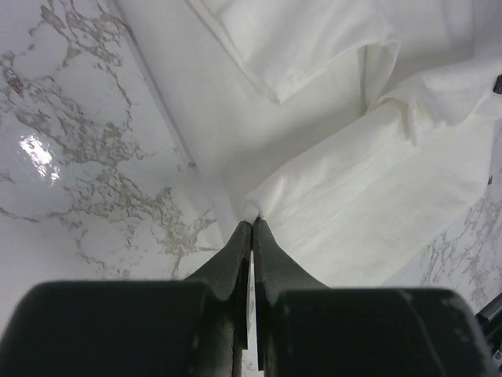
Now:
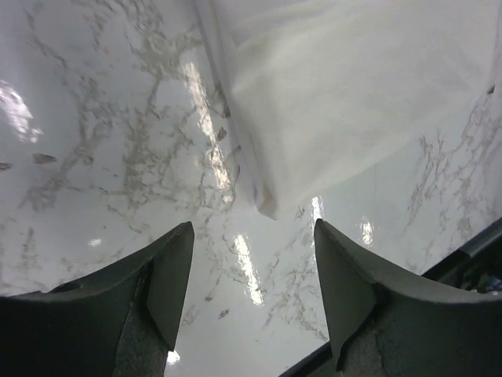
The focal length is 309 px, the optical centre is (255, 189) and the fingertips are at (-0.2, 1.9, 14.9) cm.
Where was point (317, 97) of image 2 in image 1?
[322, 247]
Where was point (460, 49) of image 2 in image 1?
[453, 172]
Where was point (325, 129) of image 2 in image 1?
[331, 270]
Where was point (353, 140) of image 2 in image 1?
[357, 274]
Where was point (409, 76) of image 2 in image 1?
[405, 208]
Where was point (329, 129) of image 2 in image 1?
[335, 270]
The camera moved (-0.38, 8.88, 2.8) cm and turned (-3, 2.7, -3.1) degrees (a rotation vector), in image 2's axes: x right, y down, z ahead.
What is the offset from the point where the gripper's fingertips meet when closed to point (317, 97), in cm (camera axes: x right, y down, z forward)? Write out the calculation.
In image 1: (322, 247)
Lens distortion: small
With the camera's turn undone = (322, 247) rotated by (3, -2.7, 3.1) degrees = (304, 233)
Shift in y = 233 - 97 = 136 px
Pixels from centre = 233 - 189 = 44 px
Depth = (focal length × move down - pixels from centre × move ahead) / shift = (309 × 8.88 - 44 × 2.8) / 136 = (2743.92 - 123.2) / 136 = 2620.72 / 136 = 19.3 cm
Right of the camera = (x - centre x) × depth / focal length = (317 - 255) × 19.3 / 309 = 3.9 cm
Down from the camera = (y - centre y) × depth / focal length = (97 - 189) × 19.3 / 309 = -5.7 cm
Offset = (right, down, depth) - fingertips = (3.9, -5.7, 19.3) - (-0.2, 1.9, 14.9) = (4.1, -7.6, 4.4) cm
Between the fingers? no
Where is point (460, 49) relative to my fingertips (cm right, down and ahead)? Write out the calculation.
In image 1: (453, 172)
Lens distortion: small
With the camera's turn undone = (453, 172) rotated by (3, -2.7, 3.1) degrees = (435, 167)
Shift in y = 167 - 49 = 118 px
Pixels from centre = 167 - 189 = -22 px
Depth = (focal length × move down - pixels from centre × move ahead) / shift = (309 × 8.88 - (-22) × 2.8) / 118 = (2743.92 - (-61.6)) / 118 = 2805.52 / 118 = 23.8 cm
Right of the camera ≈ 16.1 cm
Down from the camera ≈ -10.9 cm
Offset = (right, down, depth) - fingertips = (16.1, -10.9, 23.8) - (-0.2, 1.9, 14.9) = (16.3, -12.8, 8.9) cm
Between the fingers? no
